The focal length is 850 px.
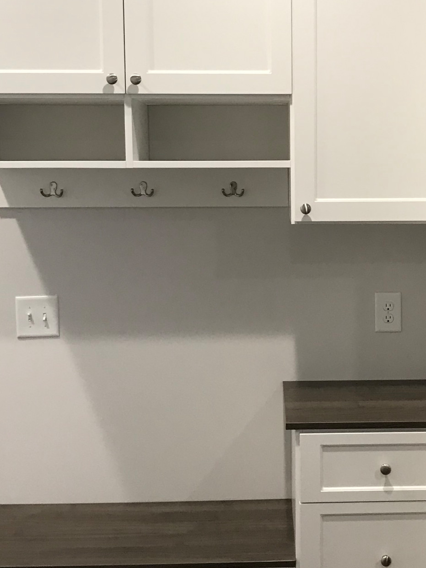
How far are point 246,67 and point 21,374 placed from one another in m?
1.20

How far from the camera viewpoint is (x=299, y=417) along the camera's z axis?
230cm

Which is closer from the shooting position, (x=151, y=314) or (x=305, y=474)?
(x=305, y=474)

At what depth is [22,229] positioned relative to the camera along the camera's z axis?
268 cm

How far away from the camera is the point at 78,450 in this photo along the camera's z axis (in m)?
2.75

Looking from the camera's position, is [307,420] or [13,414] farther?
[13,414]

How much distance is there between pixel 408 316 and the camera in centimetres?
264

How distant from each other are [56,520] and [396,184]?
142 cm

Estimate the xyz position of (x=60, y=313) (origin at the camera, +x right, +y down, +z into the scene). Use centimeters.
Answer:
(-47, 9, 271)

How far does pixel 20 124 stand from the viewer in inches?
103

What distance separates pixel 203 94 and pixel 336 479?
1091 mm

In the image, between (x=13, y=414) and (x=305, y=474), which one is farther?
(x=13, y=414)

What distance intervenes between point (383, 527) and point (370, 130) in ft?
3.51

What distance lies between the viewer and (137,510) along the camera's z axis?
8.84ft

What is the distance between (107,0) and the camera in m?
2.24

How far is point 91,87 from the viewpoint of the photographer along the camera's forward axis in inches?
89.4

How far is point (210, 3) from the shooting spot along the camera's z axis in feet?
7.32

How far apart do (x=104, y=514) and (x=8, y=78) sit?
1.32 meters

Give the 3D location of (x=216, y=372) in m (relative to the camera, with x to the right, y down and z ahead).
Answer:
(0.01, 0.28, 2.71)

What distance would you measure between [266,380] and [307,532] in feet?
1.79

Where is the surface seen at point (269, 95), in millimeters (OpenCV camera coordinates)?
(153, -509, 2254)
